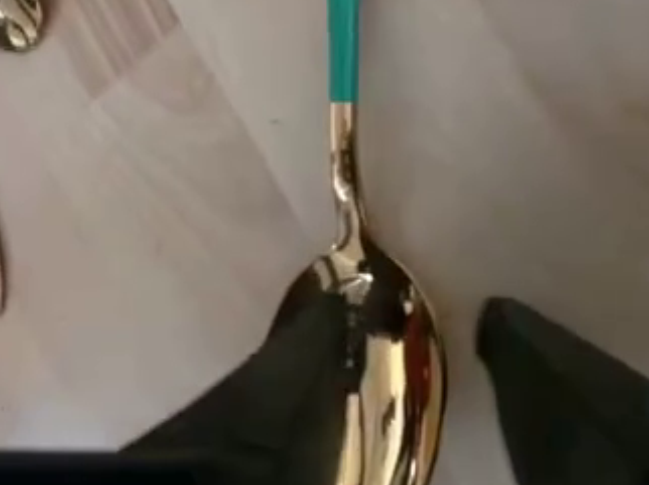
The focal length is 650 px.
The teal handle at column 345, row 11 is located 5.2 centimetres from the end effector's fingertips.
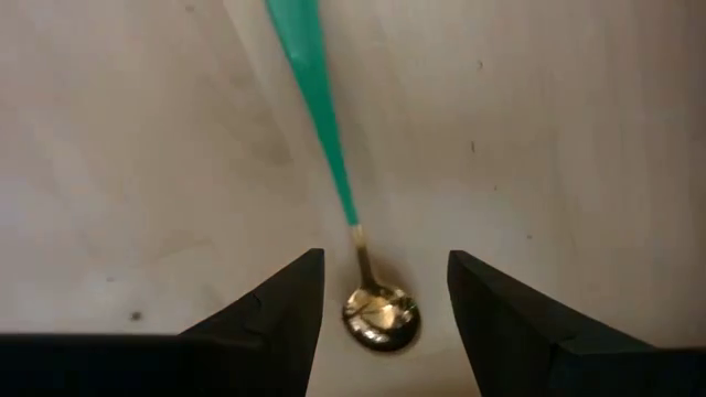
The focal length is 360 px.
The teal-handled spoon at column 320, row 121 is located 5.9 centimetres from the end effector's fingertips.
